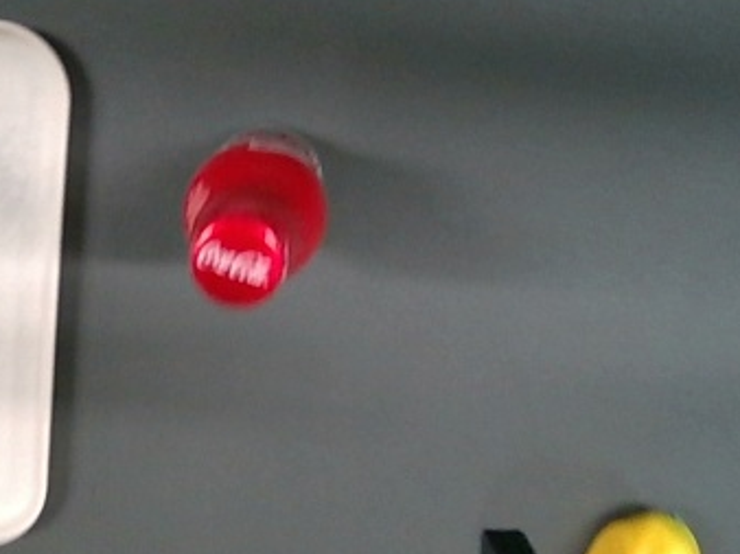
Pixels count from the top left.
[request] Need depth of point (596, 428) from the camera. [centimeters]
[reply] ~44.6 centimeters
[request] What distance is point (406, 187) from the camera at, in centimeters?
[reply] ~40.8 centimeters
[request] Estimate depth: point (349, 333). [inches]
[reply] ~16.6 inches
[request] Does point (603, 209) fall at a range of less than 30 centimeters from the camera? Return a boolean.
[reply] false
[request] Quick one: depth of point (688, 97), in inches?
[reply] ~16.3 inches
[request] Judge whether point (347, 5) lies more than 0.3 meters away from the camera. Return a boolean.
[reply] true
